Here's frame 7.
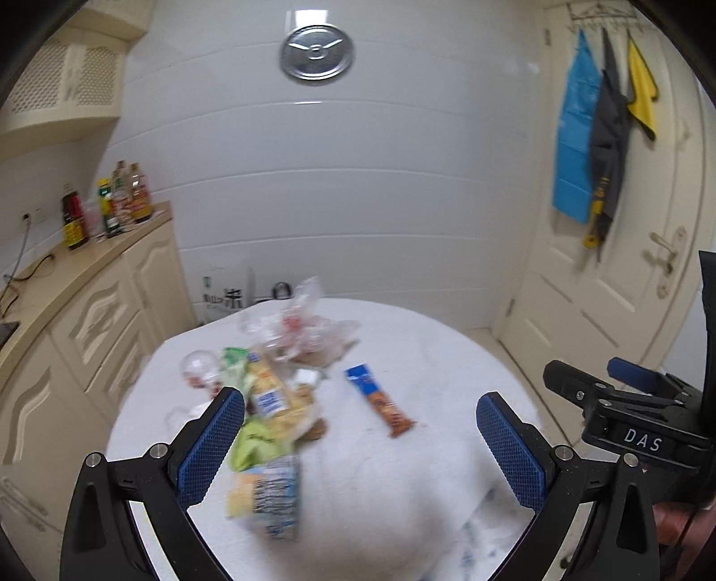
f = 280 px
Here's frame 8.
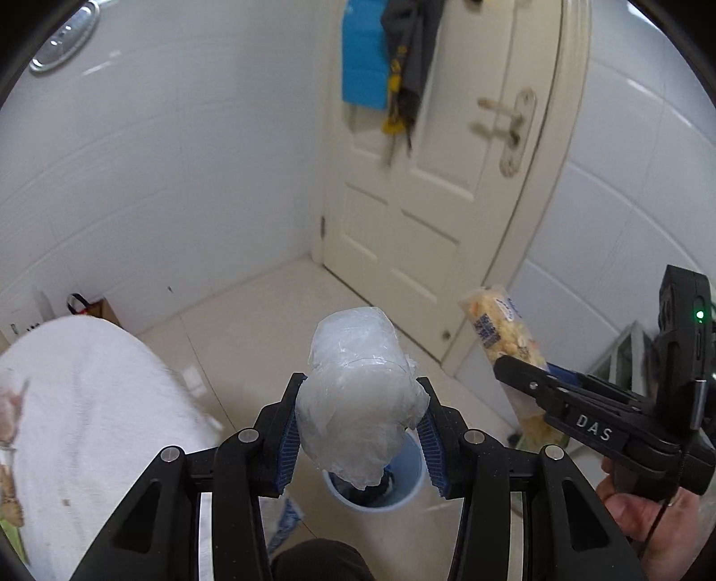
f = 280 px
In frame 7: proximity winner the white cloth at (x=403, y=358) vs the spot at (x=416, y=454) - The spot at (x=416, y=454)
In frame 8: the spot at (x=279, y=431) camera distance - 0.07 m
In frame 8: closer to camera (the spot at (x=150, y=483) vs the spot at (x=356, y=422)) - The spot at (x=150, y=483)
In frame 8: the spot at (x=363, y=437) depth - 0.09 m
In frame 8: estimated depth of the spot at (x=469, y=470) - 0.06 m
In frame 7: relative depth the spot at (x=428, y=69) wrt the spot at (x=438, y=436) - 0.49 m
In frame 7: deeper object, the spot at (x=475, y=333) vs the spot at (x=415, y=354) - The spot at (x=475, y=333)
